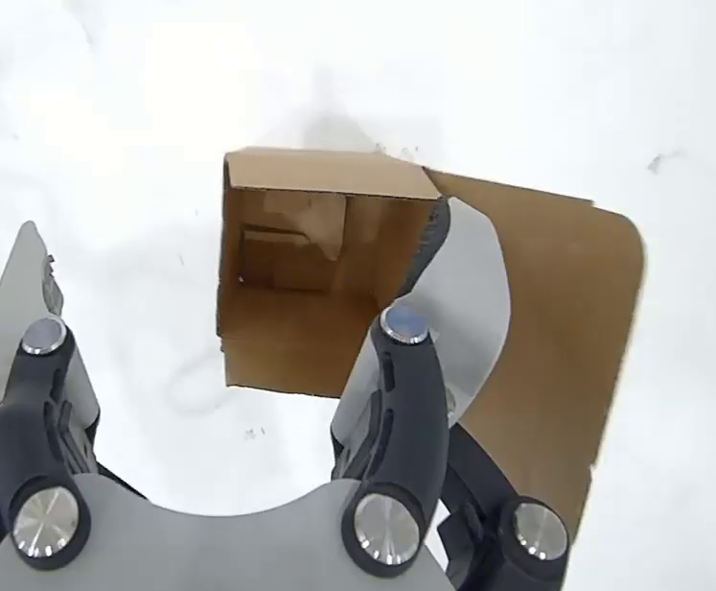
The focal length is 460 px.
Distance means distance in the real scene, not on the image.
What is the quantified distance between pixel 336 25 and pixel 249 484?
11.53 inches

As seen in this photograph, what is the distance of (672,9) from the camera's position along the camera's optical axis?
0.251m

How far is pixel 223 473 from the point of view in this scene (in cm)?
32.0

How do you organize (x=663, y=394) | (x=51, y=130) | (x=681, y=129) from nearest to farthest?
(x=51, y=130) < (x=681, y=129) < (x=663, y=394)

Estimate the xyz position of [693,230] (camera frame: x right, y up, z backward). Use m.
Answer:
(0.185, 0.036, -0.293)

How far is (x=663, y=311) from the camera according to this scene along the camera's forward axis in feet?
1.007

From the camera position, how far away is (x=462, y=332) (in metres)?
0.095

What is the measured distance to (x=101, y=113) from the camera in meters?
0.236

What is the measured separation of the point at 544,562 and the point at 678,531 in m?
0.339

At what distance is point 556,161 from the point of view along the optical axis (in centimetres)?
27.3

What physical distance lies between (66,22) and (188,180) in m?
0.120

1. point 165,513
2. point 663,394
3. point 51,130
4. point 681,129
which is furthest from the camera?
point 663,394

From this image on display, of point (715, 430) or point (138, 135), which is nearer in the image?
point (138, 135)

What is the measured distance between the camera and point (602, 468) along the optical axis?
337 mm

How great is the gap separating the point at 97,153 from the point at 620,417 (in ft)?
1.169

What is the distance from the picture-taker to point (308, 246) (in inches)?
10.35

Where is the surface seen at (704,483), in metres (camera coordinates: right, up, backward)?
(0.212, -0.115, -0.346)

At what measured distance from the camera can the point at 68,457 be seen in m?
0.068

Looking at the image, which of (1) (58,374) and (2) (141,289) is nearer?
(1) (58,374)

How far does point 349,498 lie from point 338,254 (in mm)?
203

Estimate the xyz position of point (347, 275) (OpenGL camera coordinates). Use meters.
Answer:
(-0.009, 0.010, -0.272)

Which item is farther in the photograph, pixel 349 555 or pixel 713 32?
pixel 713 32

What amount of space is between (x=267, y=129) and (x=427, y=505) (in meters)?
0.222
